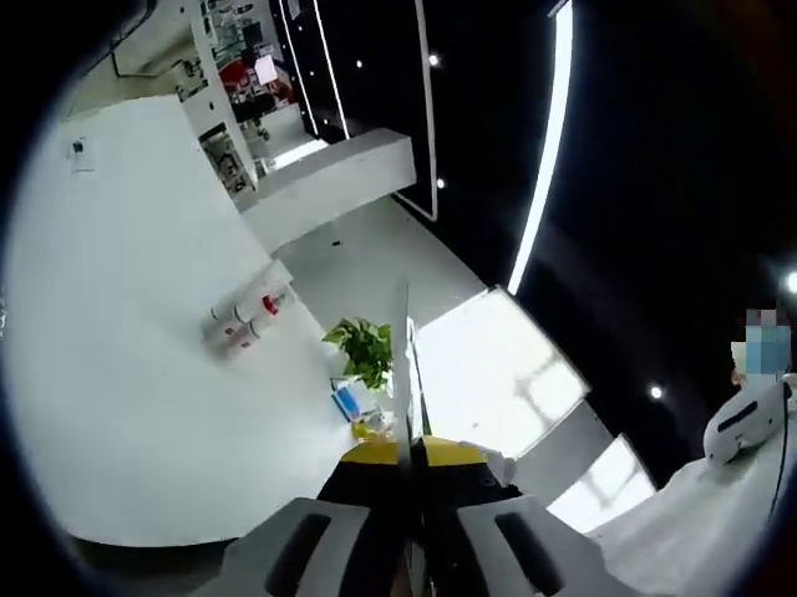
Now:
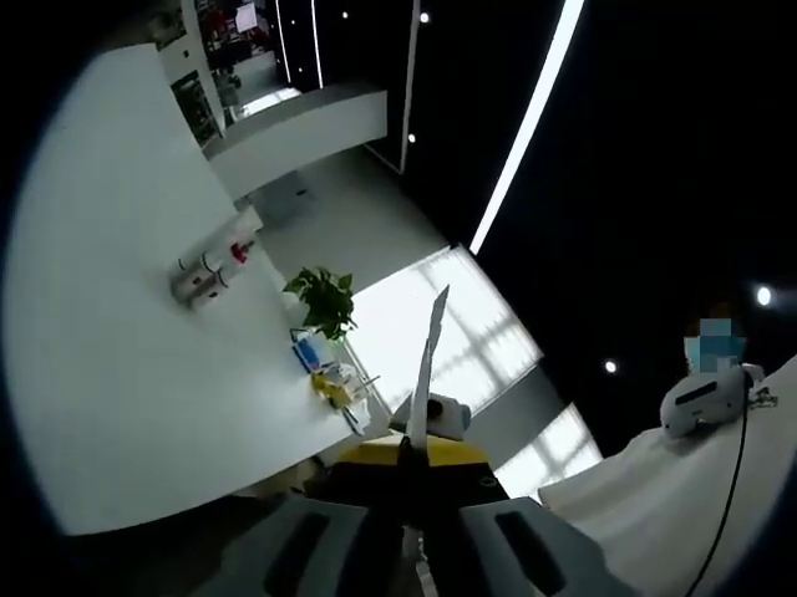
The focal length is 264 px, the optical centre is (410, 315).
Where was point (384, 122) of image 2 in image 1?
[411, 169]
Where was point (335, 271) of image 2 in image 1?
[374, 321]
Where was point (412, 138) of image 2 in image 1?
[441, 184]
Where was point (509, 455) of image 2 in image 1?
[559, 493]
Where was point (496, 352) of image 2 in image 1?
[541, 390]
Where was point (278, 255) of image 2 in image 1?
[314, 304]
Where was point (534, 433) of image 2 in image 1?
[584, 468]
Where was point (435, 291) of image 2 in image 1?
[475, 334]
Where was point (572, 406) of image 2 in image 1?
[621, 437]
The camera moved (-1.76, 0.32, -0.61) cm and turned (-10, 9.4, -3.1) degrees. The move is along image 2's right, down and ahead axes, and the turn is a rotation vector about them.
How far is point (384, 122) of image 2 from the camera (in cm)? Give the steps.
Match in image 1: (411, 169)
Lens distortion: too large to triangulate
Depth by eye ~ 254.8 cm
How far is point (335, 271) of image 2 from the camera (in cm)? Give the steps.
Match in image 1: (374, 321)
Lens distortion: small
With the camera's turn undone = (374, 321) rotated by (10, -9.4, 3.1) degrees = (329, 271)
Shift in x = 329 - 335 = -6 px, too small to triangulate
Depth by eye ~ 280.0 cm
